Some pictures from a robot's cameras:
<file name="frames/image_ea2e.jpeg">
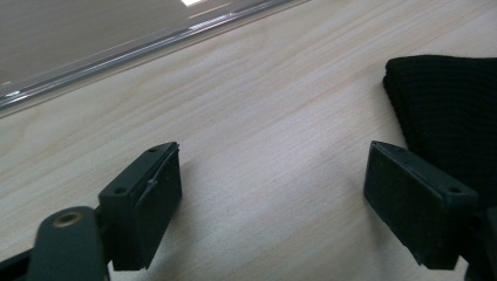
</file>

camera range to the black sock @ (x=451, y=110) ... 121 mm
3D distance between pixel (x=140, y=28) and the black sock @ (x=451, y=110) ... 165 mm
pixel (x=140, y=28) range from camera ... 140 mm
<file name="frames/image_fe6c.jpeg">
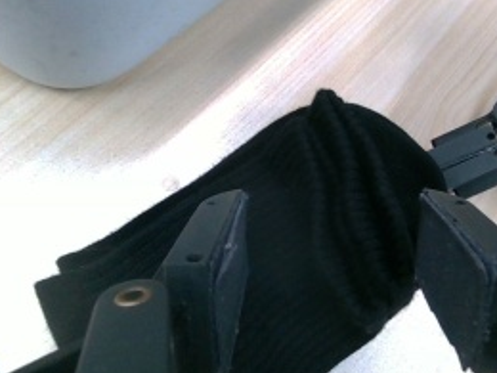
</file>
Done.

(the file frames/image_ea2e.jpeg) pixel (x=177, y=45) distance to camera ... 136 mm
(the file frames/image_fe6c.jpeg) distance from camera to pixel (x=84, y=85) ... 152 mm
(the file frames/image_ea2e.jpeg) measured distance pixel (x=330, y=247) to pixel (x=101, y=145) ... 104 mm
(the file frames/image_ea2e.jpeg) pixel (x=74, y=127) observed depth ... 114 mm
